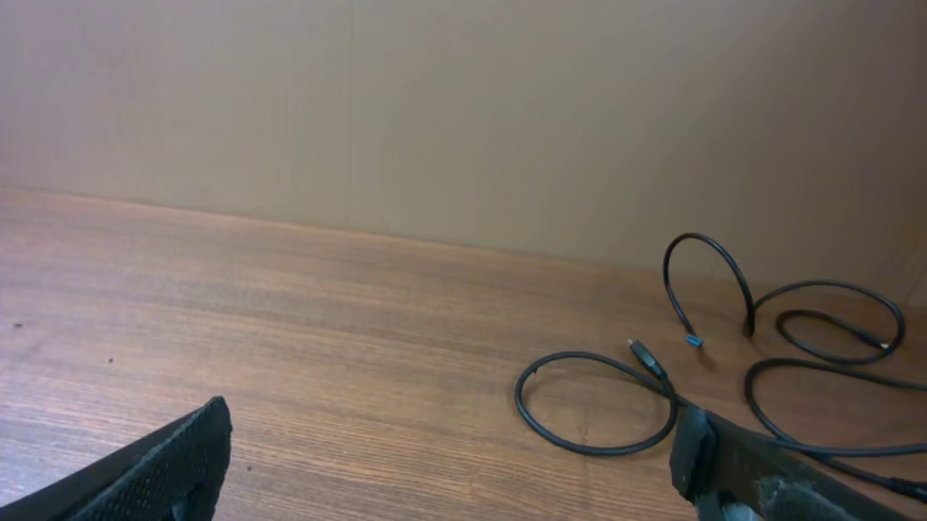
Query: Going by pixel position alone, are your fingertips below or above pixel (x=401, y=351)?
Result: below
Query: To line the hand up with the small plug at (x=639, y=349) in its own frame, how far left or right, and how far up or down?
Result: 16.3 centimeters to the right, 18.2 centimeters down
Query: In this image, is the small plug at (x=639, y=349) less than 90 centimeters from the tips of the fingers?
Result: yep
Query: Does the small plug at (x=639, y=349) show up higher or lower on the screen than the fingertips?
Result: higher
